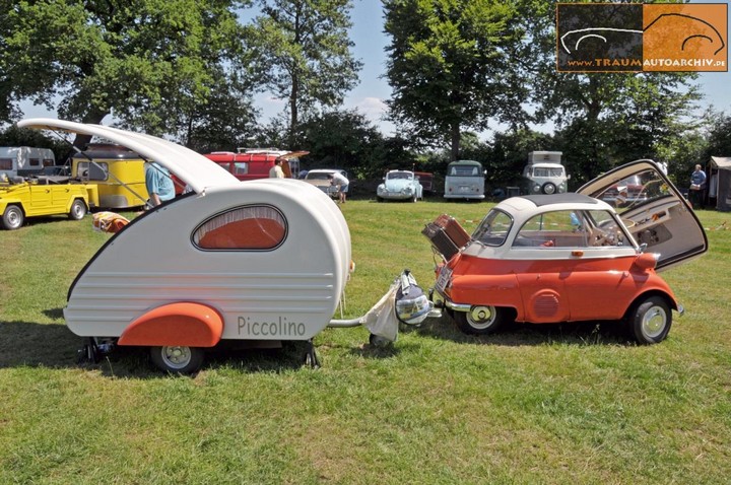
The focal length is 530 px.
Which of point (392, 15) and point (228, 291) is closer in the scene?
point (228, 291)

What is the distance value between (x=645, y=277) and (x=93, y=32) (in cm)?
2460

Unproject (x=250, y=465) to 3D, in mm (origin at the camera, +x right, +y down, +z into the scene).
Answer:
(-774, 1496, 3559)

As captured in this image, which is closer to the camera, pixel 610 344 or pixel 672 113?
pixel 610 344

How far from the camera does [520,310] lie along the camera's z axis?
228 inches

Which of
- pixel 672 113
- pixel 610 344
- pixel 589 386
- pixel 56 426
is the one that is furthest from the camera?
pixel 672 113

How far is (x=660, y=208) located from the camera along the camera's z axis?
21.9 ft

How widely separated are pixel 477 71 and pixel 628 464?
3000cm

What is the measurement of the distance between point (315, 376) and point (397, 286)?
4.15ft

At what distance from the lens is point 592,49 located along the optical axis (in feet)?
92.1

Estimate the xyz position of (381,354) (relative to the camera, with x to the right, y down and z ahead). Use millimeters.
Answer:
(163, 1159, 5477)

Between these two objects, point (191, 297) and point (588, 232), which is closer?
point (191, 297)

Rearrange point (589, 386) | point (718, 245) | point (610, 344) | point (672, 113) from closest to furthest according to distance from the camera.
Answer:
1. point (589, 386)
2. point (610, 344)
3. point (718, 245)
4. point (672, 113)

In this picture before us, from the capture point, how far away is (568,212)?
5.98m

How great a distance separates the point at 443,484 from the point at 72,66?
88.1 feet

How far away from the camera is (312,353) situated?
5168 millimetres

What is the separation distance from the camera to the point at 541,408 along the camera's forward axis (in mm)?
4363

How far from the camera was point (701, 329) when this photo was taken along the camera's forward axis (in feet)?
21.2

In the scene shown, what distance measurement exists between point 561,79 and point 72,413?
1188 inches

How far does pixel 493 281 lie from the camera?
19.0 feet

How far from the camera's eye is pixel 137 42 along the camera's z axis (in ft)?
82.3

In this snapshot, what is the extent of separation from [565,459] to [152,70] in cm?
2506

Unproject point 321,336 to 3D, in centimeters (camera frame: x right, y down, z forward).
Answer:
(-50, 107, 604)
